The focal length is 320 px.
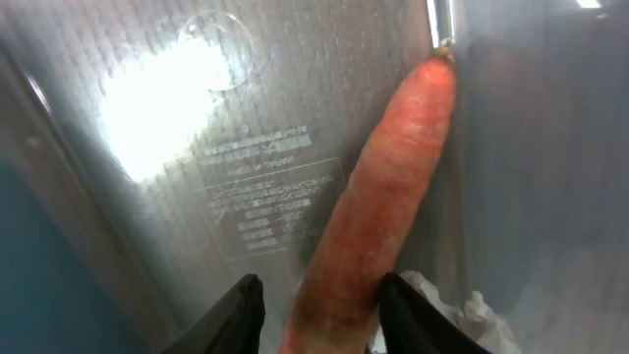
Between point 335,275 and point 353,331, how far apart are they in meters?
0.017

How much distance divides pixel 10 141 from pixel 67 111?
2.3 cm

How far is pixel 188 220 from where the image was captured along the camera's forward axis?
10.9 cm

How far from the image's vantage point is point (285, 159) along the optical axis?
0.326ft

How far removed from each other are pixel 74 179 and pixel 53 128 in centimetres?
1.7

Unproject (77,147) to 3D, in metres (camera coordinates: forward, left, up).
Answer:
(0.099, 0.075, 0.010)

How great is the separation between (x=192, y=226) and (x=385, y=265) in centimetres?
6.7

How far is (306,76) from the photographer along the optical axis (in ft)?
0.292

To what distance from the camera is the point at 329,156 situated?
99mm

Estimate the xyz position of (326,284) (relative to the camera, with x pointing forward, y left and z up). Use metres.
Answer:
(0.090, -0.003, -0.030)

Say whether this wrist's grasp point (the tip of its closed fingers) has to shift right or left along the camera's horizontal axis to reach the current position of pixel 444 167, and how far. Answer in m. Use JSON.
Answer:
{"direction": "right", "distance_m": 0.041}

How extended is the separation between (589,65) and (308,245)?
0.098 meters

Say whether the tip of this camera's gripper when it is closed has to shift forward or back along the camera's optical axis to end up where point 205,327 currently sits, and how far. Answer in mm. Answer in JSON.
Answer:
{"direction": "back", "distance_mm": 32}

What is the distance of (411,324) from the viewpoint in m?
0.066

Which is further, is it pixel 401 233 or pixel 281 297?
pixel 281 297

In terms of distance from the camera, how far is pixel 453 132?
0.095 meters

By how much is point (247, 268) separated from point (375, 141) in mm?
67

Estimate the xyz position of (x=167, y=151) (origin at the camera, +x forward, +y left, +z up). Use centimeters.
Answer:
(9.9, 4.7, 0.8)

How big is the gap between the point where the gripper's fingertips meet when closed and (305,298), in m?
0.003

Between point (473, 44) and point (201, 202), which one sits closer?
point (473, 44)

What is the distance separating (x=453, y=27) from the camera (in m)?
0.083

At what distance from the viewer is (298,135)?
0.096 m

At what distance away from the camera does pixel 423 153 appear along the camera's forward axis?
0.271 feet

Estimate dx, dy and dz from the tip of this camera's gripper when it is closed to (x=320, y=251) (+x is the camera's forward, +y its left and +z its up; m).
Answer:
(-0.001, -0.002, 0.012)
